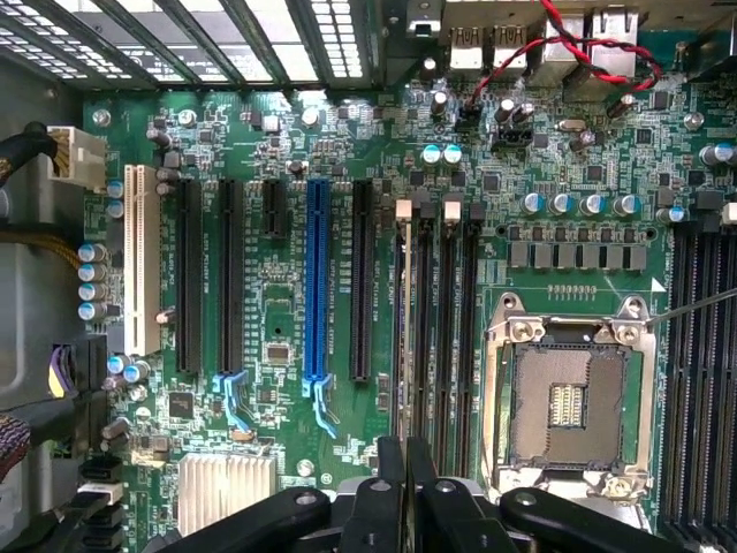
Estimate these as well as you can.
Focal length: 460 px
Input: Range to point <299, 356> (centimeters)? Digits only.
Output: 21.5
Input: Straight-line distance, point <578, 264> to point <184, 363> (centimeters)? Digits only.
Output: 18.6
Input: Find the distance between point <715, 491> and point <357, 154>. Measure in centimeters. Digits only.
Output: 22.4
